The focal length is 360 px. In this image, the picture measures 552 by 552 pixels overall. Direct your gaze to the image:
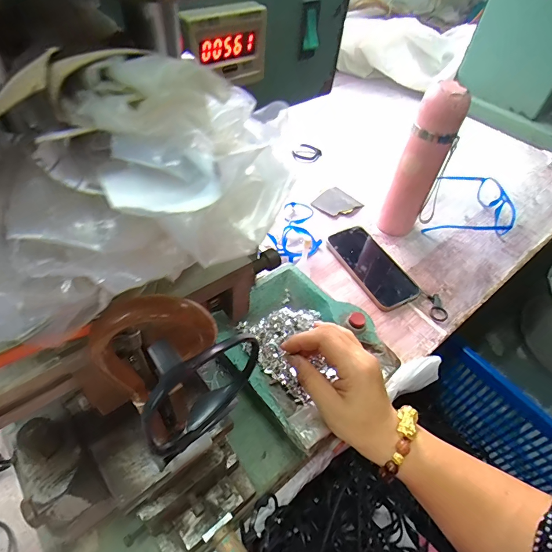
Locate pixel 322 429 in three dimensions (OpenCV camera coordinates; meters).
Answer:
(0.044, 0.144, 0.341)

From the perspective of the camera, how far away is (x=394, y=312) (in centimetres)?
52.7

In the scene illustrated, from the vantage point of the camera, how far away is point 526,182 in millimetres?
816

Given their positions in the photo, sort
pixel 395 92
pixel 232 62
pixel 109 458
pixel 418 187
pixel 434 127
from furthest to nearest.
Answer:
pixel 395 92, pixel 418 187, pixel 434 127, pixel 109 458, pixel 232 62

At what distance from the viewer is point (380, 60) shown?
1016mm

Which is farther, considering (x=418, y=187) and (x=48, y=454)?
(x=418, y=187)

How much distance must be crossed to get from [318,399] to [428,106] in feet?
1.40

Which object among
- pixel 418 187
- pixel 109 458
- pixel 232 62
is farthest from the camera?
pixel 418 187

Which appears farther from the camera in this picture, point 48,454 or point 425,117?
point 425,117

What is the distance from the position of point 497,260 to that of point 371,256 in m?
0.23

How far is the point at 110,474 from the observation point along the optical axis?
21.0 cm

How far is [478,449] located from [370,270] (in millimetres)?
760

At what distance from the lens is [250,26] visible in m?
0.18

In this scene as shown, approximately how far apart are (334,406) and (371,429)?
3.7 cm

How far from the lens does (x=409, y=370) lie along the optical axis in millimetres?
465

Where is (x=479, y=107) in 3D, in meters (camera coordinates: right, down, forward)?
(0.568, -0.470, 1.014)

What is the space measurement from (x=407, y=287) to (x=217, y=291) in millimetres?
439

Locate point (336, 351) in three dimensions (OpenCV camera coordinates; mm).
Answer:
(53, 67, 319)

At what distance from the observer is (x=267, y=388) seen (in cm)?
36.8

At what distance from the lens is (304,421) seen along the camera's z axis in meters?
0.35

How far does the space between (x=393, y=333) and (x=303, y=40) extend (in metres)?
0.39

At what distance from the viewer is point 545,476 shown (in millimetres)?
864

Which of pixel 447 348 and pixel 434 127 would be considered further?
pixel 447 348
